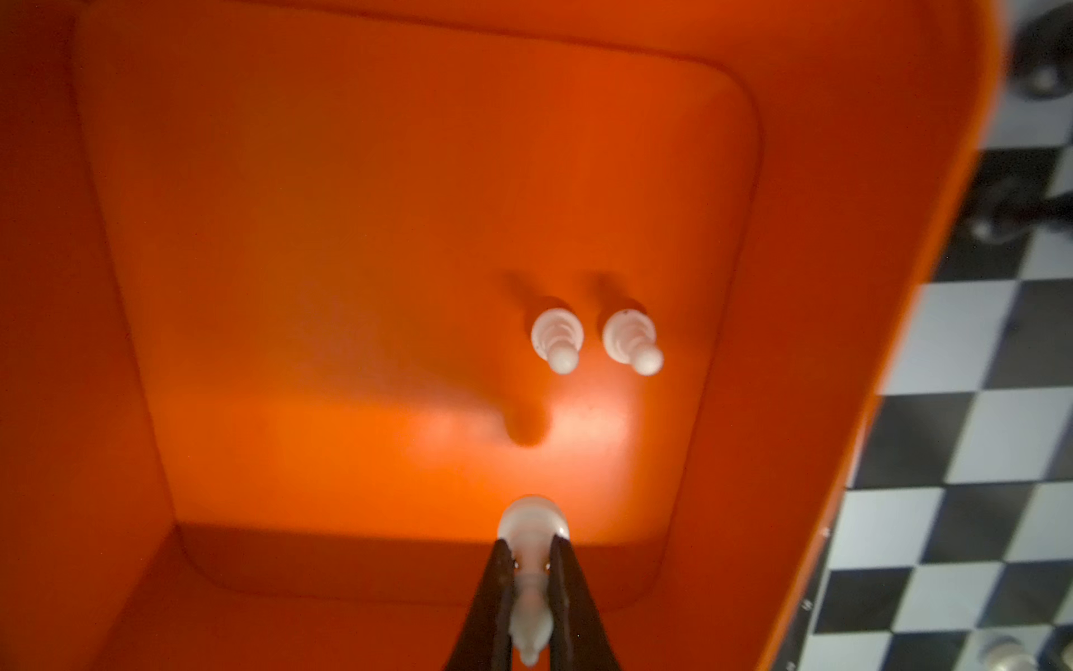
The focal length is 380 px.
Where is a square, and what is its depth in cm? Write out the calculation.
Position in the image: (884, 518)
Edges: (835, 530), (930, 526)
Size in the image = sqrt((930 - 835)**2 + (530 - 526)**2) = 95 px
Physical size ~ 3.3 cm
Depth = focal length * physical size / size in the image = 380 * 3.3 / 95 = 13.2 cm
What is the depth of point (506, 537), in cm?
10.0
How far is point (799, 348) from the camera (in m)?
0.08
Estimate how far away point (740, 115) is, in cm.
10.1
